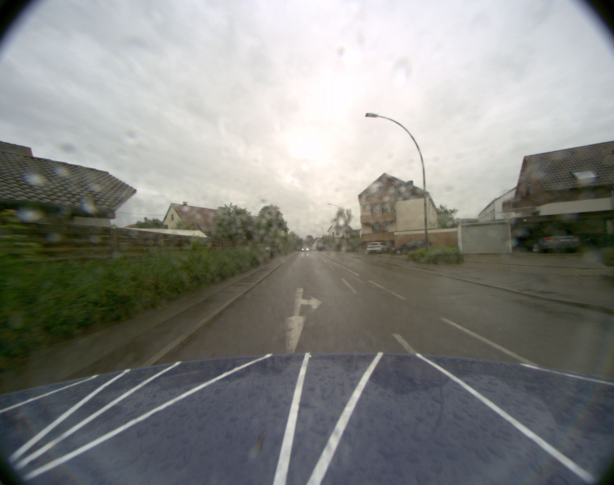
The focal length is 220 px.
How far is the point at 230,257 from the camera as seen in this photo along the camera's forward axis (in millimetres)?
11771

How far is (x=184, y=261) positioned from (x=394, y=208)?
28.5 meters

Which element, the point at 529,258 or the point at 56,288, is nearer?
the point at 56,288

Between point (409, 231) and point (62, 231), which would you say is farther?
point (409, 231)

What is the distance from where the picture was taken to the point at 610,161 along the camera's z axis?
16.3 meters

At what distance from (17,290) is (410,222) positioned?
105 ft

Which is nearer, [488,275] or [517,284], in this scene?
[517,284]

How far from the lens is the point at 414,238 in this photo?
23.6 metres

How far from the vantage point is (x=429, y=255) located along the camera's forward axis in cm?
1357

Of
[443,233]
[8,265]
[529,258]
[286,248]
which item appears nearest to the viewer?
[8,265]

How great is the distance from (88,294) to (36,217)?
8.58 feet

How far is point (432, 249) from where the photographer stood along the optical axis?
1431 centimetres

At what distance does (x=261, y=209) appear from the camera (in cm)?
5250

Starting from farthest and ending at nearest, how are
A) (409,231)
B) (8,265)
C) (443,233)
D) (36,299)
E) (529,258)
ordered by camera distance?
1. (409,231)
2. (443,233)
3. (529,258)
4. (36,299)
5. (8,265)

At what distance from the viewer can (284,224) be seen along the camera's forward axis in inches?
2014

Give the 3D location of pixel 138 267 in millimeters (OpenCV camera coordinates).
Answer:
(-4263, 559, 5417)

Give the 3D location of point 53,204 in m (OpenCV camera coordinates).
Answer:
(-5.59, -0.87, 4.73)

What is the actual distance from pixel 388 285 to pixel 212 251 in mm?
7343

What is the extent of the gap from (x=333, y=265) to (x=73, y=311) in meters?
13.7

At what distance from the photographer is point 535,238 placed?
47.9ft

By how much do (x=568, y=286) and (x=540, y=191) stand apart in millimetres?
17379

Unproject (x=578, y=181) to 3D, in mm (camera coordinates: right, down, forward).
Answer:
(20350, -4800, 16239)

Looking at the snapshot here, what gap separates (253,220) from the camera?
17.5m
